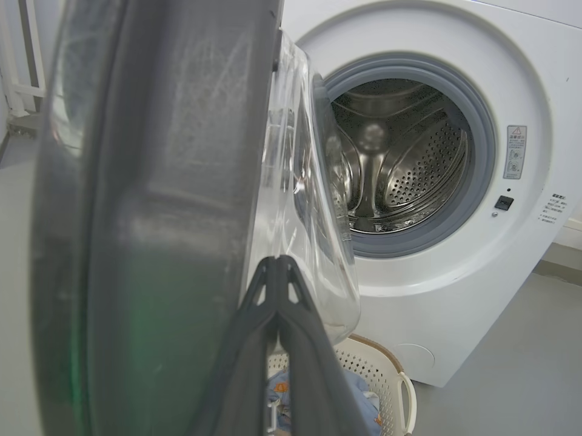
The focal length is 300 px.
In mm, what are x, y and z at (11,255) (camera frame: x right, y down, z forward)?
(-746, 102, 754)

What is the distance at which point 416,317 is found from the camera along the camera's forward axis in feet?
1.857

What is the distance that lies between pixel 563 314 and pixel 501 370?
47.6cm

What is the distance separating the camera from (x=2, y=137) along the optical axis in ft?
4.071

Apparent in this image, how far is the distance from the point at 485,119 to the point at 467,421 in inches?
23.54

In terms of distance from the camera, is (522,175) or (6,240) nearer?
(522,175)

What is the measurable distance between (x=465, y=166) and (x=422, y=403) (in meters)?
0.495

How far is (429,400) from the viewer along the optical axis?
0.636m

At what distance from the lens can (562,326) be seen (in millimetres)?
942

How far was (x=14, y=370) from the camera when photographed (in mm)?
517

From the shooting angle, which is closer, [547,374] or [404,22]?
[404,22]

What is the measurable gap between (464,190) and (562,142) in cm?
13.4

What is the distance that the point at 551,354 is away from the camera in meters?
0.824

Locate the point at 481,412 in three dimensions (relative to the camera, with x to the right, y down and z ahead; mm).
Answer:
(405, 415, 635)

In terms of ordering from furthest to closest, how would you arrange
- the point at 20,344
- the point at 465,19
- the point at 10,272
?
the point at 10,272, the point at 20,344, the point at 465,19

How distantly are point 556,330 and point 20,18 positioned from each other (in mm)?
2493

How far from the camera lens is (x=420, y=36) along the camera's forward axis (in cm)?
37.3

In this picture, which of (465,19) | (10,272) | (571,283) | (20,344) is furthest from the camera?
(571,283)

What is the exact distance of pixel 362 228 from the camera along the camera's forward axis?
570mm

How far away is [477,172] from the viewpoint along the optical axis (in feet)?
1.467

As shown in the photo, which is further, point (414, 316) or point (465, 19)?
point (414, 316)

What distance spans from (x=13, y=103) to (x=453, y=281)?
2036 millimetres

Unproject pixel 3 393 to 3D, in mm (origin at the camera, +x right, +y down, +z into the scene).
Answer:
(-498, 305, 482)
